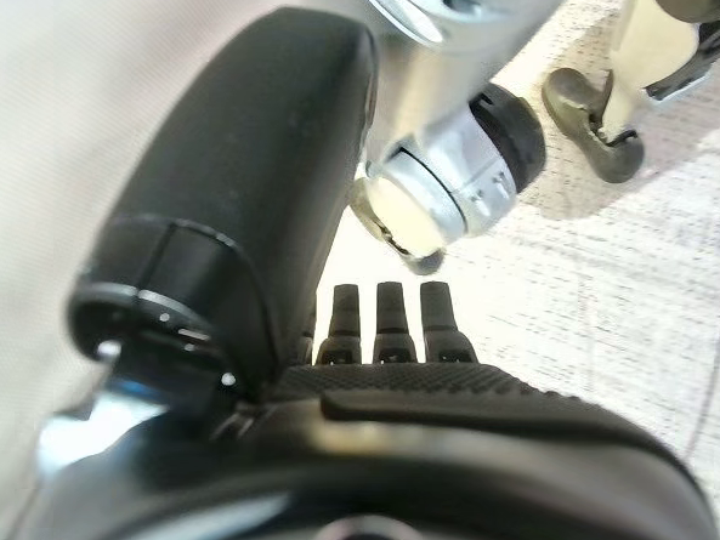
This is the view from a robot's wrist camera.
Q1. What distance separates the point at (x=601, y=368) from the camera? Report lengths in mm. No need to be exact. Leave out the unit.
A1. 541

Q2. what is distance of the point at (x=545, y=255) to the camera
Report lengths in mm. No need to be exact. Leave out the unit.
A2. 576

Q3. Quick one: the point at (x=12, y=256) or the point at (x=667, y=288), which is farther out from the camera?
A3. point at (x=667, y=288)

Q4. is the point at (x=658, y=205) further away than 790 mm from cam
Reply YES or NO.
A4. NO

